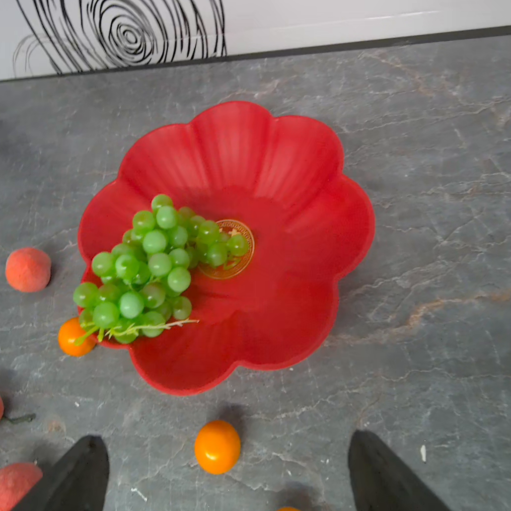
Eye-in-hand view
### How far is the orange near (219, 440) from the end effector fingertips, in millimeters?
About 153 millimeters.

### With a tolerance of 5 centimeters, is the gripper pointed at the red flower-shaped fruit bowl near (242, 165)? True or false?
True

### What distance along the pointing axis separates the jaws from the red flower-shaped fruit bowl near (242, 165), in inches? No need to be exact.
11 inches from the fingertips.

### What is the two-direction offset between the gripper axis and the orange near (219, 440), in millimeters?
You'd move 3 millimeters left and 122 millimeters down.

